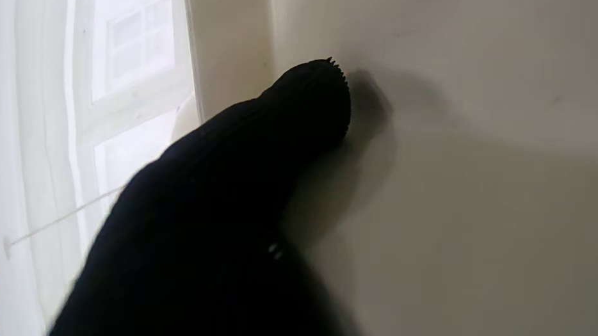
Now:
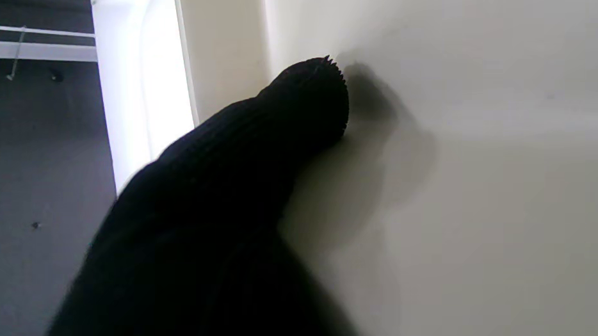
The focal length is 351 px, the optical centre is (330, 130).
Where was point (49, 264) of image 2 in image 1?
out of view
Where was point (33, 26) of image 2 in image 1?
out of view
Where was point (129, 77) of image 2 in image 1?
[2, 15]
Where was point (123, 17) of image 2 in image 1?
out of view
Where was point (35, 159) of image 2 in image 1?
out of view
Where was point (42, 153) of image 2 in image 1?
out of view
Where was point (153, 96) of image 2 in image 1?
[28, 40]
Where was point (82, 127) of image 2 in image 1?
out of view
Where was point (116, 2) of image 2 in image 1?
out of view
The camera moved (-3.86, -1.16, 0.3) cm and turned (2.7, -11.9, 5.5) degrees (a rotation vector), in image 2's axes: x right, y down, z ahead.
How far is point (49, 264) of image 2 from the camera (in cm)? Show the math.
Same point in image 1: out of view, so can't triangulate
Depth ≈ 199.8 cm
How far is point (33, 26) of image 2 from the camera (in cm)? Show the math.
Same point in image 1: out of view, so can't triangulate
Depth ≈ 221.8 cm
